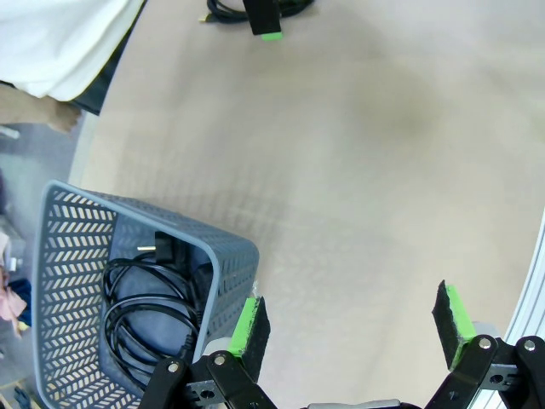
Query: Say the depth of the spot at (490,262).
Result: roughly 27.0 centimeters
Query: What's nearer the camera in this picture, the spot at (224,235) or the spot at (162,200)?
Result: the spot at (224,235)
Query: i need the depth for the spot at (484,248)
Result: roughly 27.3 centimeters
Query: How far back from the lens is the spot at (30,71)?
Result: roughly 31.1 centimeters
